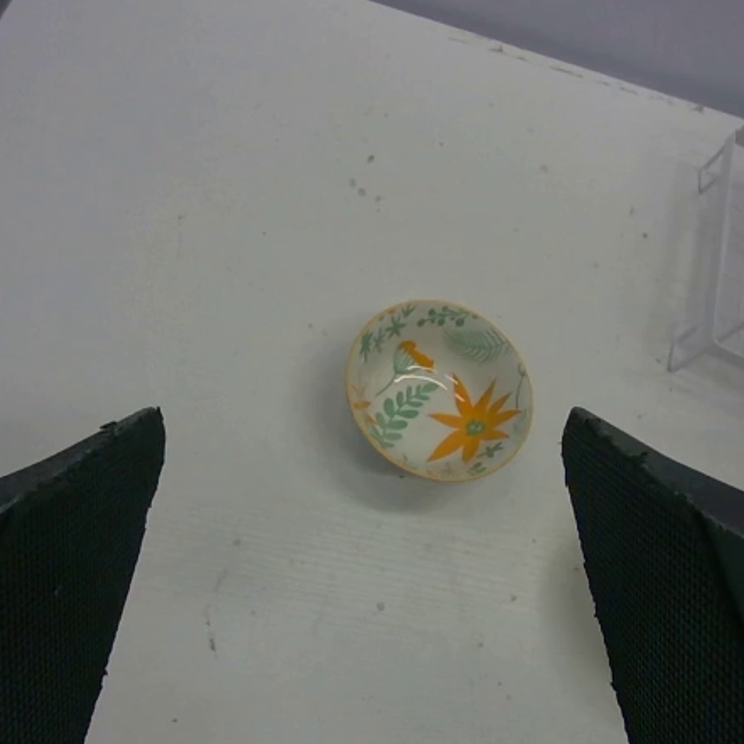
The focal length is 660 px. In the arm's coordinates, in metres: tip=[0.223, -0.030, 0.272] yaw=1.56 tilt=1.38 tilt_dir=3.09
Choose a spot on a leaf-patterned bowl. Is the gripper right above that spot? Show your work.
Leaf-patterned bowl: at (439, 387)
Where the gripper would land: (257, 619)
Offset right in the picture ≈ 0.108 m
Offset up in the picture ≈ 0.153 m
Picture right, in the arm's axes = (cos(yaw), sin(yaw)) = (cos(1.56), sin(1.56)) = (0.011, 1.000)
Picture up, in the arm's axes = (-sin(yaw), cos(yaw)) = (-1.000, 0.011)
Move = offset right * picture right + offset up * picture up = 0.108 * (0.011, 1.000) + 0.153 * (-1.000, 0.011) = (-0.152, 0.110) m
Target = tip + move = (0.223, -0.030) + (-0.152, 0.110) = (0.071, 0.080) m
Distance to move = sqrt((-0.152)^2 + 0.110^2) = 0.188 m
Lined up (within 0.02 m)? 0.188 >= 0.02, so no
